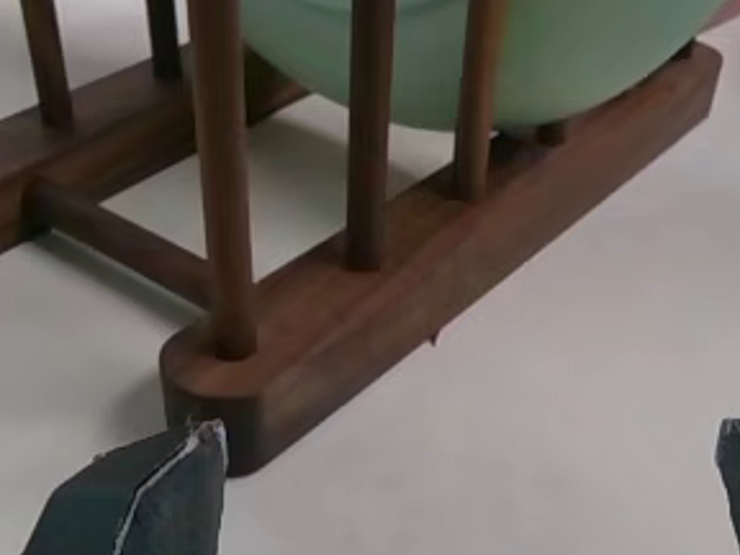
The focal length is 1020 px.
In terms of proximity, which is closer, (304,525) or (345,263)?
(304,525)

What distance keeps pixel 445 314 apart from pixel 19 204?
0.102 metres

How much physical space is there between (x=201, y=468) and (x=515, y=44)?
0.480 ft

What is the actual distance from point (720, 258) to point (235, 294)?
132 millimetres

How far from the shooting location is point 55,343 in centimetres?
21.3

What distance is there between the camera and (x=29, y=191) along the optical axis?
0.784ft

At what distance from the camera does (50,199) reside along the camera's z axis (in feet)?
0.777

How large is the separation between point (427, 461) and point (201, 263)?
0.065 metres

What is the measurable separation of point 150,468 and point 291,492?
0.326 feet

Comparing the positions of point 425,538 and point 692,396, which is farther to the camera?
point 692,396

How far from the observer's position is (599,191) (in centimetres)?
26.7

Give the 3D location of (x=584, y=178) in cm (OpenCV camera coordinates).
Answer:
(5.4, -2.5, 25.9)

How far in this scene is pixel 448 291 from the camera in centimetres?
22.0

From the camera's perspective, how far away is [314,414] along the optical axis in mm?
192

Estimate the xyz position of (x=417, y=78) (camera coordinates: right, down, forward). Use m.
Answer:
(0.011, -0.045, 0.235)

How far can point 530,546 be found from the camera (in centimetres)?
17.1

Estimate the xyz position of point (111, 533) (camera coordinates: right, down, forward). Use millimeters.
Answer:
(-19, 19, 73)

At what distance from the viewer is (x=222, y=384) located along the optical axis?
0.177 metres

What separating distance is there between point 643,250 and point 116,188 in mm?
132

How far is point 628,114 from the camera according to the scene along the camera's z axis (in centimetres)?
27.6
